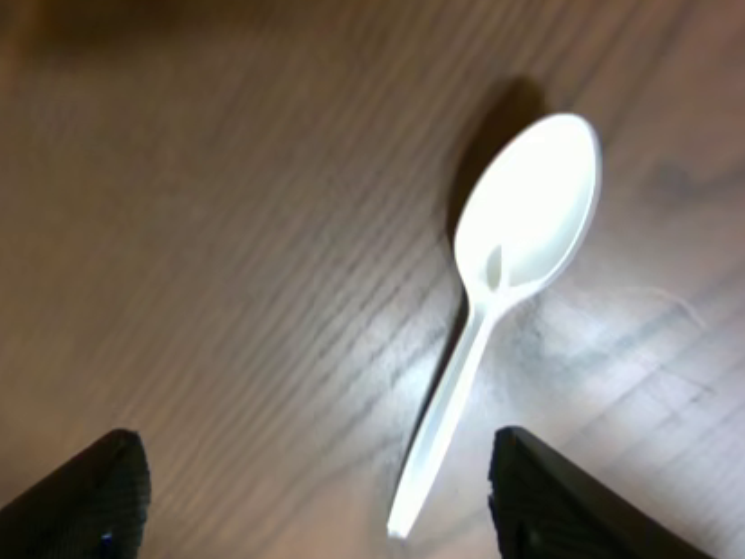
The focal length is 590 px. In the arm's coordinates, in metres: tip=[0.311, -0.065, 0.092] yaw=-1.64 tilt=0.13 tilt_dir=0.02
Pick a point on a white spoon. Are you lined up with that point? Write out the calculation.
White spoon: pixel (527, 210)
Where the gripper would land: (314, 273)
Offset right in the image ≈ 0.067 m
Offset up in the image ≈ 0.024 m
Image right, in the arm's axes = (cos(yaw), sin(yaw)) = (cos(-1.64), sin(-1.64)) = (-0.069, -0.998)
Image up, in the arm's axes = (-sin(yaw), cos(yaw)) = (0.998, -0.069)
Move = offset right · image right + offset up · image up = 0.067 · (-0.069, -0.998) + 0.024 · (0.998, -0.069) = (0.019, -0.069) m
Target = tip + move = (0.311, -0.065) + (0.019, -0.069) = (0.330, -0.134) m
Distance to move = √(0.019² + (-0.069)²) = 0.072 m
Lined up (within 0.02 m)? 0.072 ≥ 0.02, so no
